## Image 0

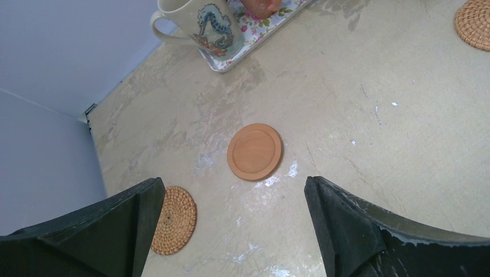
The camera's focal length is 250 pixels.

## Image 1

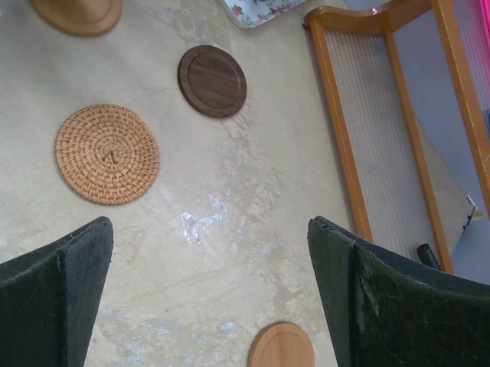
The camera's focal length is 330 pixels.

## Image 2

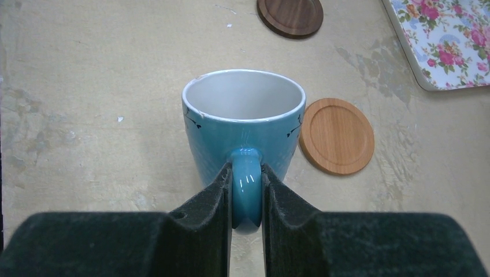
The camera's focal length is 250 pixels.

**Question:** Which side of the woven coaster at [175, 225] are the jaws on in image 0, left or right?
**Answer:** right

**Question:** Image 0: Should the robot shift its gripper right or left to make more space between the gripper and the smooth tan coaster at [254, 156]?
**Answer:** left

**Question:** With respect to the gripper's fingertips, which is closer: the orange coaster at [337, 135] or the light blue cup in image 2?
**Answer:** the light blue cup

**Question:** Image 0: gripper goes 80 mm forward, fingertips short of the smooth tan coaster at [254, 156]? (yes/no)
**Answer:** yes

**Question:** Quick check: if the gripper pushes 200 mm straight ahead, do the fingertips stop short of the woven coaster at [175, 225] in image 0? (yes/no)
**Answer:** no

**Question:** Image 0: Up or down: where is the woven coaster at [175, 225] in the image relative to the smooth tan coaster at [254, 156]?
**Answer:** down

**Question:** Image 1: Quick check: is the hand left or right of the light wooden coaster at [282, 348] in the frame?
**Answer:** left

